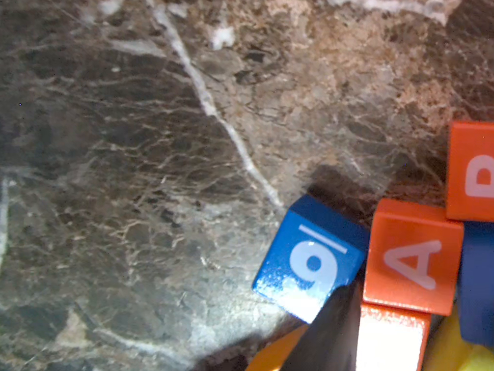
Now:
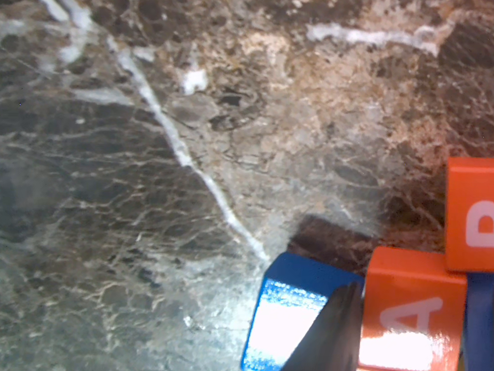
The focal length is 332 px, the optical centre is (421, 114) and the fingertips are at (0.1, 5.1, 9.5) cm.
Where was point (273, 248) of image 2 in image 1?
[287, 195]
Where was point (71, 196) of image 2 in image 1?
[103, 138]
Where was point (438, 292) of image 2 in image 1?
[438, 236]
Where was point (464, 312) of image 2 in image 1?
[460, 254]
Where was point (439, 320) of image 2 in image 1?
[438, 261]
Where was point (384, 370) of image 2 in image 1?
[385, 306]
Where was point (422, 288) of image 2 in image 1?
[423, 233]
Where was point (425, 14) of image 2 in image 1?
out of view
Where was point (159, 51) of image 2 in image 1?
[192, 8]
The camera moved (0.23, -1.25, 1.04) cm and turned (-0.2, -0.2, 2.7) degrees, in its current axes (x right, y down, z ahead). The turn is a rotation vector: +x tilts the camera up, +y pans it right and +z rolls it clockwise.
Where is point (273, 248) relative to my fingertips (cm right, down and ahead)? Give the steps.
Match in image 1: (287, 195)
Lens distortion: small
Corrected for the turn = (287, 195) rotated by (0.2, 0.2, -2.7) degrees = (292, 200)
Parallax in y = 200 − 248 = -48 px
Pixels from centre = 200 − 114 = 86 px
Depth = (focal length × move down − pixels from centre × move ahead) / parallax = (332 × (-1.25) − 86 × 1.04) / (-48) = (-415 − 89.44) / (-48) = -504.44 / (-48) = 10.5 cm
Right of the camera ≈ -4.7 cm
Down from the camera ≈ 4.0 cm
Offset = (right, down, depth) − fingertips = (-4.7, 4.0, 10.5) − (0.1, 5.1, 9.5) = (-4.8, -1.1, 1.0) cm
Would the fingertips close on that exact spot? maybe
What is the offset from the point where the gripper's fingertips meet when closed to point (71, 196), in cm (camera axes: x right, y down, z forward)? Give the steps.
Match in image 1: (103, 138)
Lens distortion: small, but non-square pixels can throw off triangulation
Estimated depth ≈ 11.4 cm
Right of the camera ≈ -12.1 cm
Down from the camera ≈ 2.6 cm
Offset = (right, down, depth) − fingertips = (-12.1, 2.6, 11.4) − (0.1, 5.1, 9.5) = (-12.2, -2.5, 1.9) cm
Would the fingertips close on that exact spot? no
